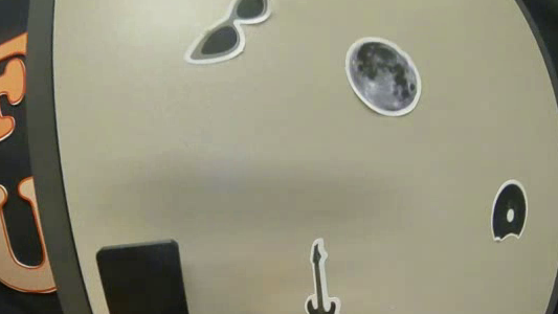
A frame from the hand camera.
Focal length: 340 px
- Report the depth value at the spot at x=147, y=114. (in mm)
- 137 mm
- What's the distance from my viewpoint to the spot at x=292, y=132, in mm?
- 153 mm
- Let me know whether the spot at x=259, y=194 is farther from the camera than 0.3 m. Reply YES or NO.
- NO
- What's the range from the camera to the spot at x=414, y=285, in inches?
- 6.5 in
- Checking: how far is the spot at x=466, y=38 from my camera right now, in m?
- 0.186 m
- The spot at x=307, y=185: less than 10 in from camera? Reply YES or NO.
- YES
